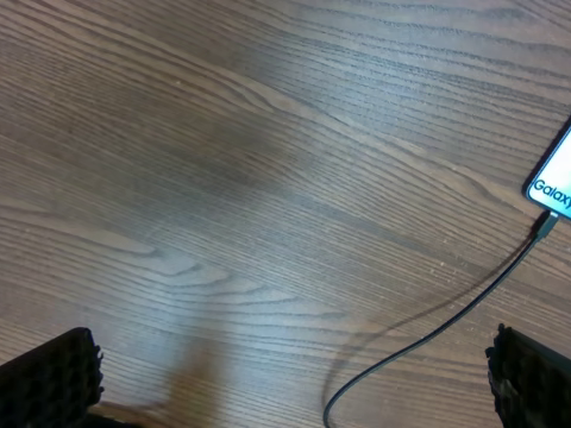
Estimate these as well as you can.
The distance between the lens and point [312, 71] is 294 mm.
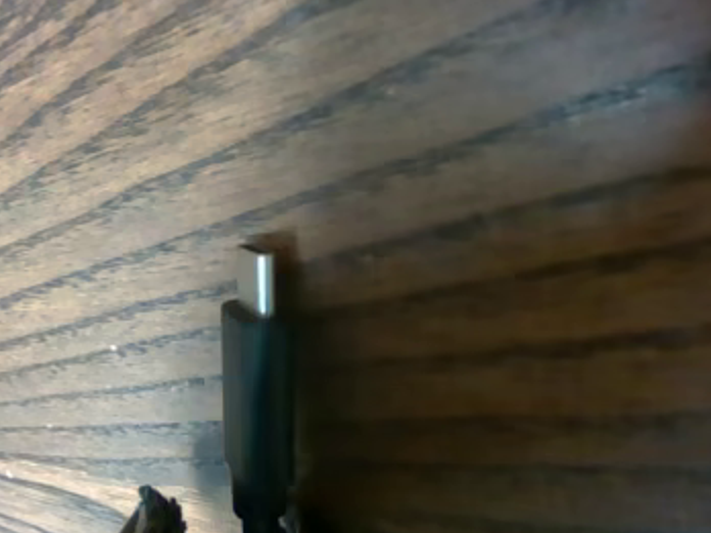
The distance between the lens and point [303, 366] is 83 mm.
